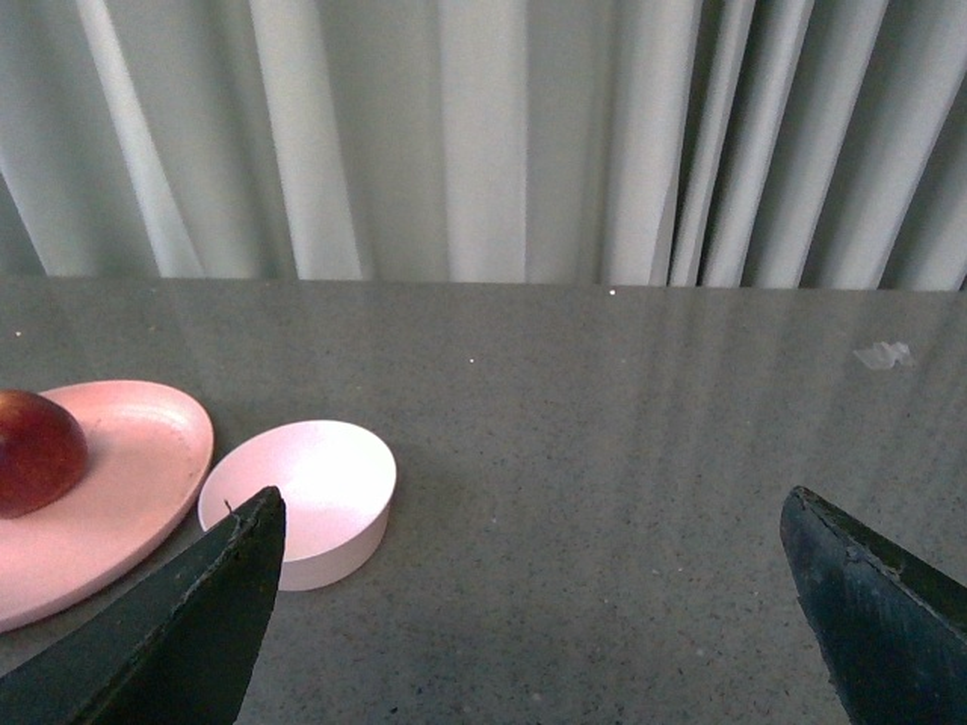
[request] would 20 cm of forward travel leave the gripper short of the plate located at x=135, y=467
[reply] Yes
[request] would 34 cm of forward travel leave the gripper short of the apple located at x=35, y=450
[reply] No
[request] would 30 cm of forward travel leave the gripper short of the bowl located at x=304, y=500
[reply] No
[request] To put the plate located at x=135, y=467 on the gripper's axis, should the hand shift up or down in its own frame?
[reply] Down
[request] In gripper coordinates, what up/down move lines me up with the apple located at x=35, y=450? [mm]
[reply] Down 177 mm
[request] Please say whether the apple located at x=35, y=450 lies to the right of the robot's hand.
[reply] No
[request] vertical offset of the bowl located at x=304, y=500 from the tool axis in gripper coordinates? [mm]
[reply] Down 221 mm
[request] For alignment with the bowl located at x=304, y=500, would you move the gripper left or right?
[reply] Left
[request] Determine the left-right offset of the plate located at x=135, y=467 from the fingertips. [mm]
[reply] Left 274 mm
